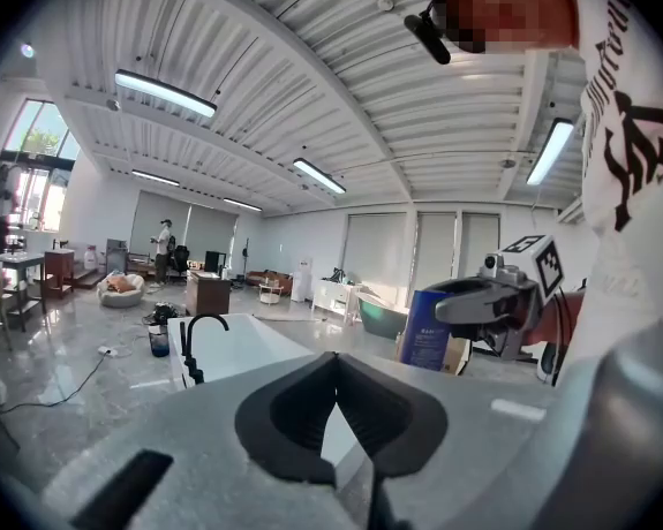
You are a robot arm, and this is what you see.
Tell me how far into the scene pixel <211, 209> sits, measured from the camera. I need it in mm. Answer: Measured from the camera, pixel <211, 209> is 5233 mm away.
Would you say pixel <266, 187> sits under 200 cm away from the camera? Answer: no
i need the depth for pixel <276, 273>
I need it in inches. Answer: From the viewpoint of this photo, pixel <276, 273> is 228.5 in away.
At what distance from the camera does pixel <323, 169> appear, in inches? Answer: From where the picture was taken, pixel <323, 169> is about 121.7 in away.
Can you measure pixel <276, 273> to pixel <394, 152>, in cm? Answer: Pixel <276, 273> and pixel <394, 152> sit about 494.5 cm from each other.
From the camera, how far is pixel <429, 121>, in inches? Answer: Pixel <429, 121> has a depth from the camera of 59.8 in.
